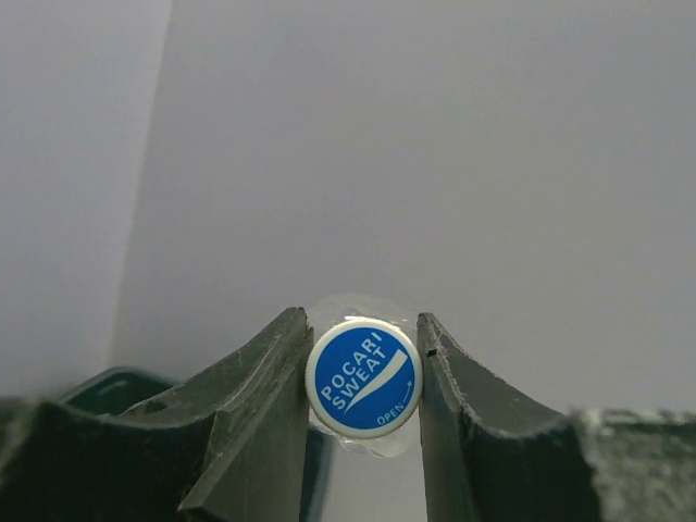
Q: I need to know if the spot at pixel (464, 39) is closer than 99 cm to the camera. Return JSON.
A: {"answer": true}
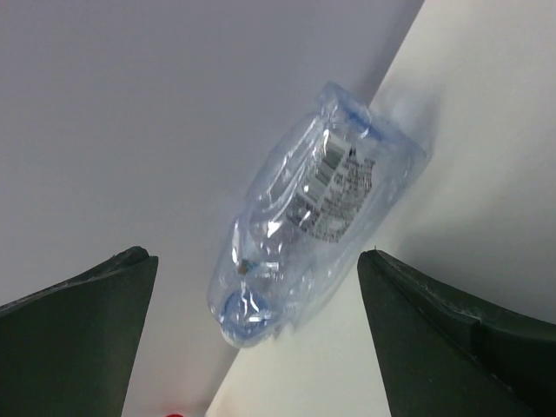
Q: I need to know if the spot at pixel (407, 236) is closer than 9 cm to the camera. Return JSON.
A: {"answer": false}
